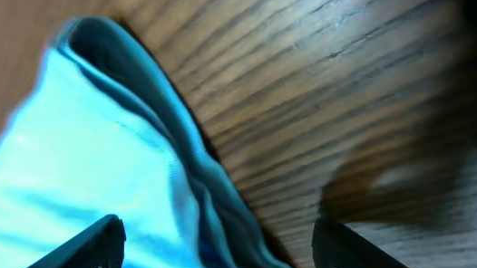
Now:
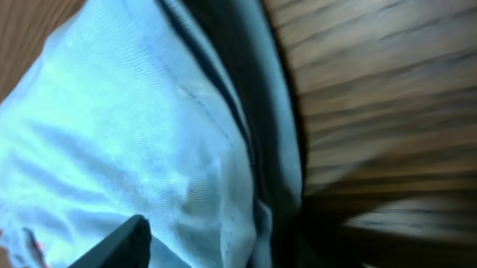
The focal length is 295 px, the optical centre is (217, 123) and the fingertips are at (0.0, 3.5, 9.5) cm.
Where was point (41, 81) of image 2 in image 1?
[6, 148]
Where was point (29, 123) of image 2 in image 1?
out of view
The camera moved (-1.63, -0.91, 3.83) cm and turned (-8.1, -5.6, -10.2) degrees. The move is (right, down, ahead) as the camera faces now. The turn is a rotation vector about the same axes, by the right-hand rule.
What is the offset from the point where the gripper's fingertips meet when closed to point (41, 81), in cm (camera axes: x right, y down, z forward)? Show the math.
Same point in image 1: (6, 148)
Lens distortion: small, but the point shifts too little to triangulate reliably
Estimated depth ≈ 15.4 cm
Right of the camera = (x - centre x) * depth / focal length = (41 - 217) * 15.4 / 295 = -9.2 cm
Down from the camera = (y - centre y) * depth / focal length = (81 - 123) * 15.4 / 295 = -2.2 cm
From the fingertips = (right, down, depth) - fingertips = (-9.2, -2.2, 15.4) - (0.0, 3.5, 9.5) = (-9.2, -5.7, 5.9) cm
Would the fingertips close on that exact spot? no
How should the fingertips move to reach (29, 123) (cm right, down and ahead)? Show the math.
Same point in image 1: out of view, so can't triangulate
Estimated depth ≈ 18.8 cm
Right of the camera = (x - centre x) * depth / focal length = (29 - 217) * 18.8 / 295 = -12.0 cm
Down from the camera = (y - centre y) * depth / focal length = (123 - 123) * 18.8 / 295 = 0.0 cm
From the fingertips = (right, down, depth) - fingertips = (-12.0, 0.0, 18.8) - (0.0, 3.5, 9.5) = (-12.0, -3.5, 9.3) cm
Would the fingertips close on that exact spot? no
